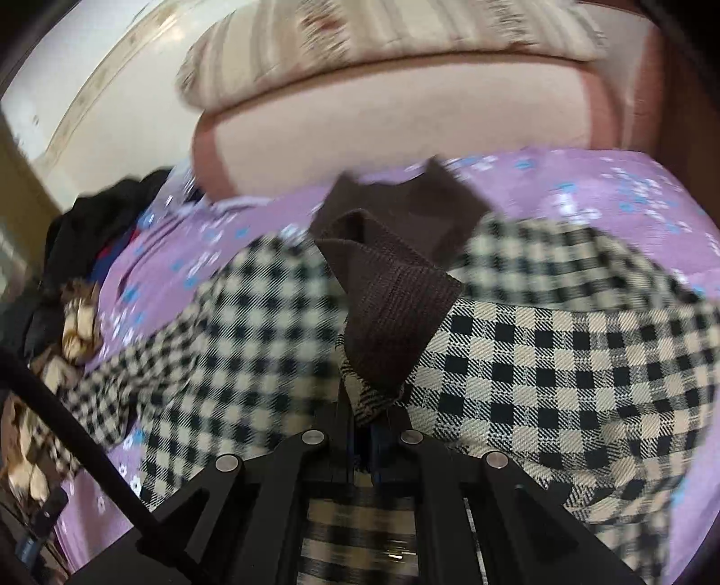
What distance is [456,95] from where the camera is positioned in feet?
1.04

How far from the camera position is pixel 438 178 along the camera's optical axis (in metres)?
0.24

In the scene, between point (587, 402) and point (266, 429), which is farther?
point (266, 429)

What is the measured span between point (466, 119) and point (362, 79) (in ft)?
0.57

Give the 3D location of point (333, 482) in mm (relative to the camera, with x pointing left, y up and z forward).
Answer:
(7, -48, 66)

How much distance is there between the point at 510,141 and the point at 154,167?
3.228 ft

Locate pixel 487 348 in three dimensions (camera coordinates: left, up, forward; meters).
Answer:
(-0.075, -0.024, 0.147)

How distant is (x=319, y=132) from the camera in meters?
0.38

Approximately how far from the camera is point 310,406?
0.565 ft

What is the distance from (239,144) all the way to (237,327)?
0.37m

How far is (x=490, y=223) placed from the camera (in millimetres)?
206

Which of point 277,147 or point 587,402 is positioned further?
point 277,147

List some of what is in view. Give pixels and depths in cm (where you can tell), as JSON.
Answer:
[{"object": "brown knit cuff", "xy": [396, 298]}, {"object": "checked garment", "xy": [540, 359], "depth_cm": 13.2}]

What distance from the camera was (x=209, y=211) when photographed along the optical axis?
447 mm

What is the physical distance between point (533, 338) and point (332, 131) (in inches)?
16.16

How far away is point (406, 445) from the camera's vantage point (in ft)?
0.24

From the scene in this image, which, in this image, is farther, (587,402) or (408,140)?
(408,140)

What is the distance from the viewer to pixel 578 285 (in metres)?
0.15
